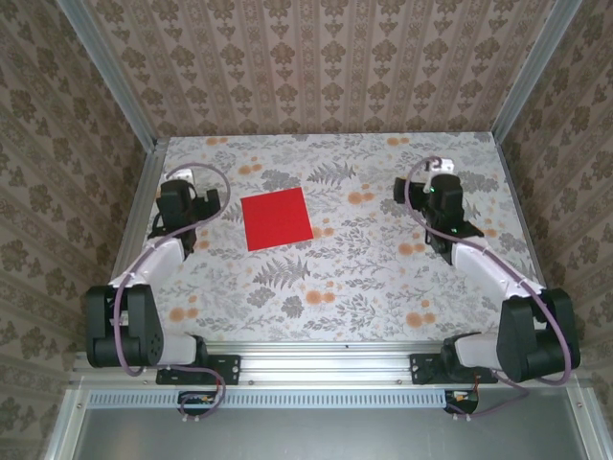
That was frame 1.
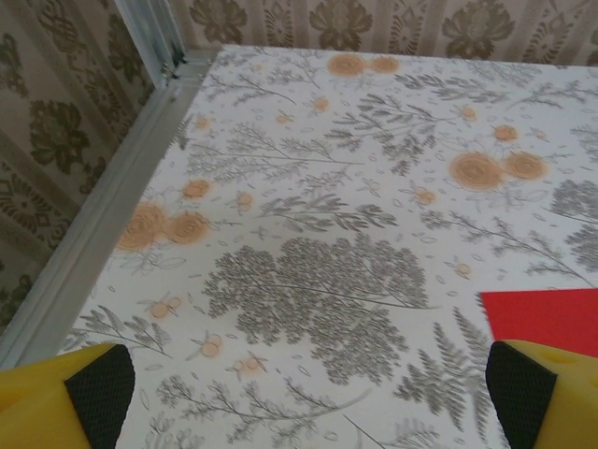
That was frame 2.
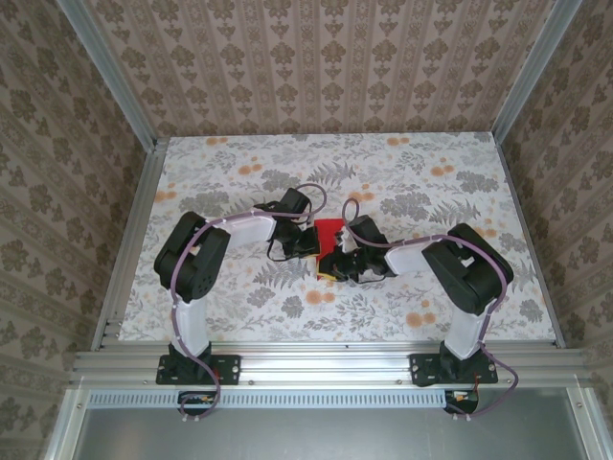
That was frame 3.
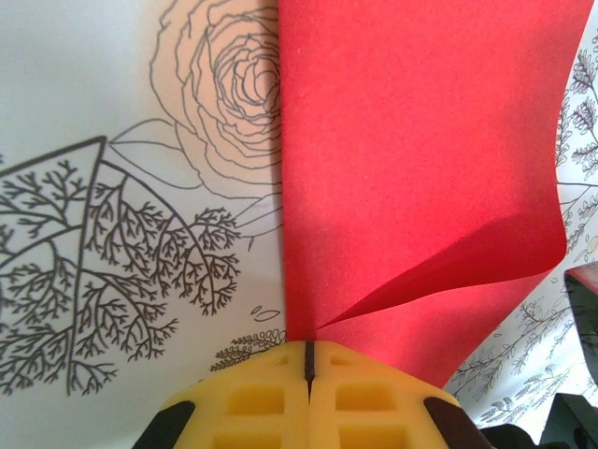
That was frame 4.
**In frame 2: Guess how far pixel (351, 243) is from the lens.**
275 mm

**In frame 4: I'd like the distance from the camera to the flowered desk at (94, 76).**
53 mm

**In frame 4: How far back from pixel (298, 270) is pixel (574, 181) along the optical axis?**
52 mm

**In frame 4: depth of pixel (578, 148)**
128 mm

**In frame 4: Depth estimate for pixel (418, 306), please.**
109 mm

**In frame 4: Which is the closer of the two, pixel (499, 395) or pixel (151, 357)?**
Pixel (151, 357)

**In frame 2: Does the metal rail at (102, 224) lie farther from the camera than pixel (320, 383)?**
Yes

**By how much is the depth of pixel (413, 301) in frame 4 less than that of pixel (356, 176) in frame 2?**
202 mm

